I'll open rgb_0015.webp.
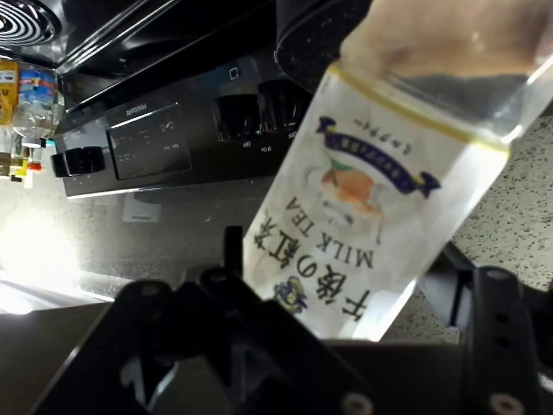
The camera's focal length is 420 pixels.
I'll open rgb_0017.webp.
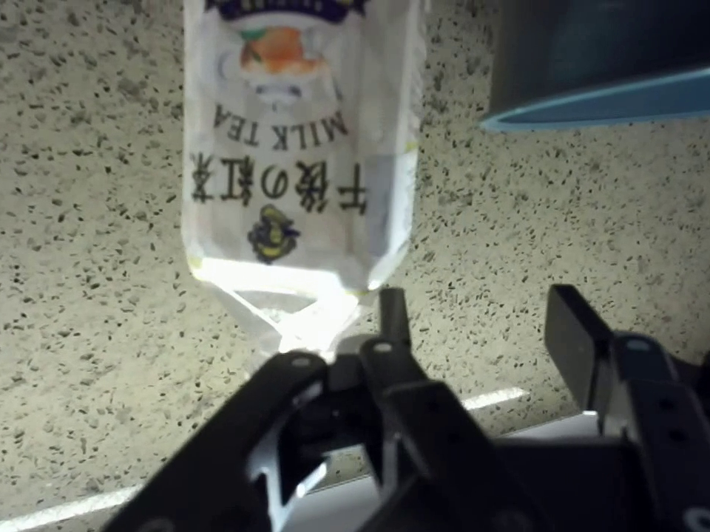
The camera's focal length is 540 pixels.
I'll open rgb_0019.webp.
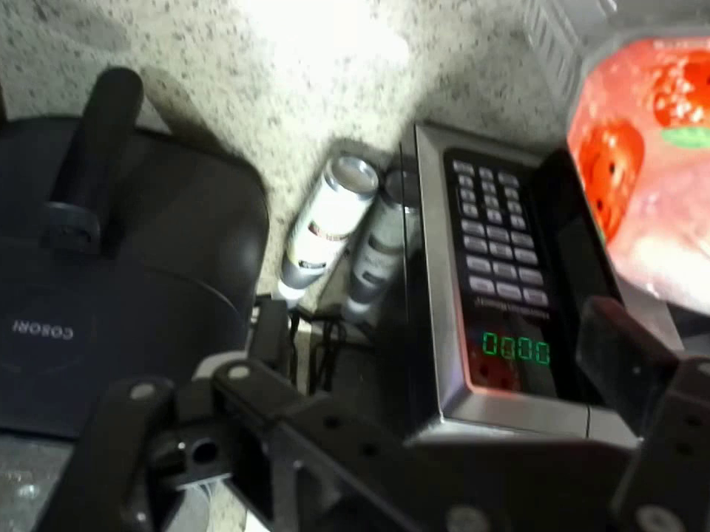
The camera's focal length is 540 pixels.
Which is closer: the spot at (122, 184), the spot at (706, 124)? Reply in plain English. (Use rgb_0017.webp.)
Comparing the spot at (122, 184) and the spot at (706, 124), the smaller distance from the camera belongs to the spot at (122, 184).
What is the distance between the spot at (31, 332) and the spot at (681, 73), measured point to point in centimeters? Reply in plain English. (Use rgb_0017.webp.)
The Euclidean distance from the spot at (31, 332) to the spot at (681, 73) measures 25.6 cm.
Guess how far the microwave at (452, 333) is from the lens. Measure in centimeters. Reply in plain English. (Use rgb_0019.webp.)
The microwave at (452, 333) has a depth from the camera of 31.9 cm.
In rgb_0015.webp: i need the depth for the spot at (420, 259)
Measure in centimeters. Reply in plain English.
In camera coordinates, the spot at (420, 259) has a depth of 13.2 cm.
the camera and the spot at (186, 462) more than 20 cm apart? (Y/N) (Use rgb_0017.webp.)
N.
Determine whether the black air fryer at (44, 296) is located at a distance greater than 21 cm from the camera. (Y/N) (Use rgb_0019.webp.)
Y.
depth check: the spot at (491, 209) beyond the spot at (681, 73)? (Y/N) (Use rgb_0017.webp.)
Y.
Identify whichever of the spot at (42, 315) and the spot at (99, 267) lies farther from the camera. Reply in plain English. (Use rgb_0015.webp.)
Comparing the spot at (99, 267) and the spot at (42, 315), the more distant object is the spot at (99, 267).
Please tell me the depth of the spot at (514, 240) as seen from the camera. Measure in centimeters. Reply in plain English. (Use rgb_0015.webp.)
Looking through the camera, the spot at (514, 240) is about 41.8 cm away.
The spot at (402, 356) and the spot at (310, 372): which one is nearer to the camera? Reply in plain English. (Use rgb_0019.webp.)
Of the spot at (402, 356) and the spot at (310, 372), the shallower in depth is the spot at (402, 356).
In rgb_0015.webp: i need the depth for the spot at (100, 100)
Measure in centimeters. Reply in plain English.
From where the picture was taken, the spot at (100, 100) is about 78.7 cm away.
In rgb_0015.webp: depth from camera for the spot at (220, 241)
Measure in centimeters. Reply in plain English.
Along the camera's viewing axis, the spot at (220, 241) is 73.1 cm out.
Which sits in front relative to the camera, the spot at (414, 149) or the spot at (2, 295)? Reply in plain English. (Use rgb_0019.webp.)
In the depth comparison of the spot at (414, 149) and the spot at (2, 295), the closer one is the spot at (2, 295).
